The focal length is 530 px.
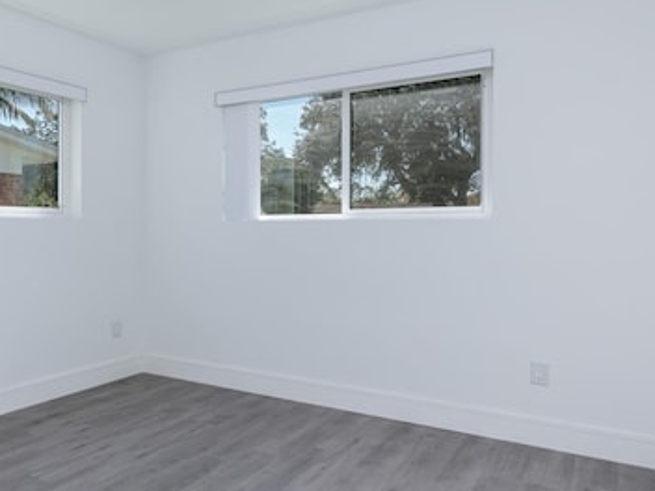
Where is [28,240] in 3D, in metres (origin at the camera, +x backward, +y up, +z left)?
(-3.64, 0.04, 2.14)

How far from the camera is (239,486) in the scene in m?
2.60

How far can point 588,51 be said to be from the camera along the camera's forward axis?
3.04m

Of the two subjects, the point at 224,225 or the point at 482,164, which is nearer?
the point at 482,164

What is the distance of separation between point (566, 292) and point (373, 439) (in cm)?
142

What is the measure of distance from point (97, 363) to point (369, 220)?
247 cm

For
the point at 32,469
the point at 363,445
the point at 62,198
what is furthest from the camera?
the point at 62,198

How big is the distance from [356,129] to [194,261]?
1.73m

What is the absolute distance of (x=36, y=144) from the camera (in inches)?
151

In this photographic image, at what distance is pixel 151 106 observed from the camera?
458cm

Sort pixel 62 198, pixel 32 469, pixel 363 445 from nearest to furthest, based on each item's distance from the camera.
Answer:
pixel 32 469
pixel 363 445
pixel 62 198

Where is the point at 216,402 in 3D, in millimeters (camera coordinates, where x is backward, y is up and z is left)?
(-3852, -1141, 822)

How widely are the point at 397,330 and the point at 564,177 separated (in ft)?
4.55

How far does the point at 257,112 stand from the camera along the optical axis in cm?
420

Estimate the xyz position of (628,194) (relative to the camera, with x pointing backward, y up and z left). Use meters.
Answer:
(-2.98, 0.28, -1.61)

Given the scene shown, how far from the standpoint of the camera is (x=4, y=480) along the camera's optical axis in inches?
101

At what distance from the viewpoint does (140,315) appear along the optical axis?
4582 mm

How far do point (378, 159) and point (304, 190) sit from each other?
0.64m

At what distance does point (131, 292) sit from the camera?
14.7ft

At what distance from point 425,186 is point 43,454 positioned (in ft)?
9.19

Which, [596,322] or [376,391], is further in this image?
[376,391]

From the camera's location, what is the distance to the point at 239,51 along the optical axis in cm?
413
